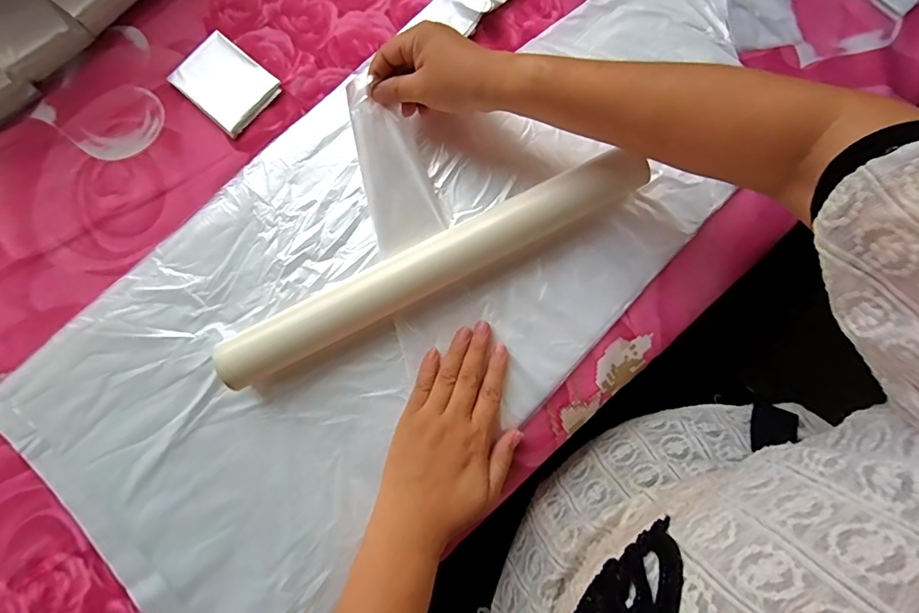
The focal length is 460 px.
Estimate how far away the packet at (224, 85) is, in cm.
41.3
